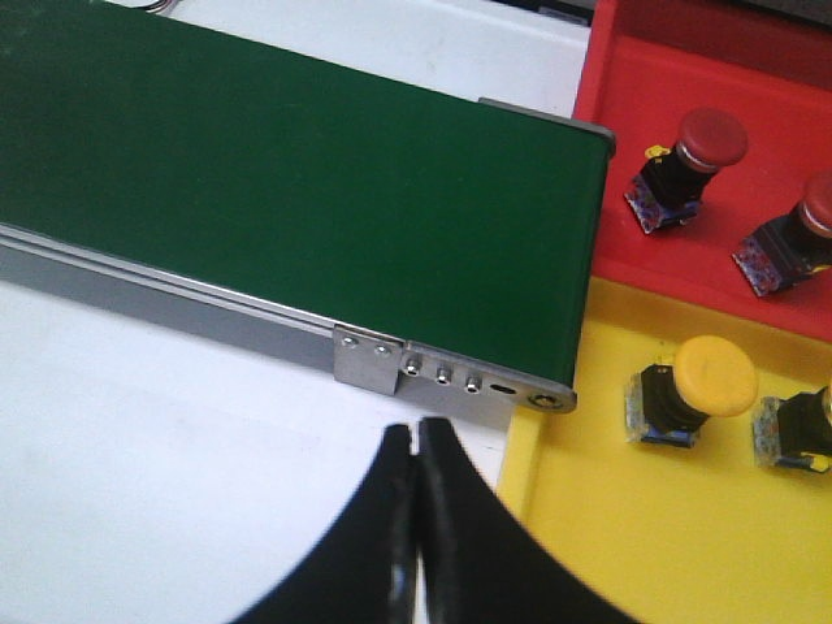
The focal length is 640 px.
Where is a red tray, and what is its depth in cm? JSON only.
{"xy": [663, 57], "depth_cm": 47.9}
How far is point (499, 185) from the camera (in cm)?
33.0
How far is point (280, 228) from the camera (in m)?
0.306
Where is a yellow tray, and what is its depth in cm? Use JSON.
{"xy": [697, 533], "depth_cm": 32.4}
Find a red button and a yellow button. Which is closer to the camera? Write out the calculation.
Red button: at (711, 135), depth ≈ 34.4 cm
Yellow button: at (715, 376), depth ≈ 28.5 cm
Compare the depths: 28.5 < 34.4
Closer to the camera: yellow button
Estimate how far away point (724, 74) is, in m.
0.475
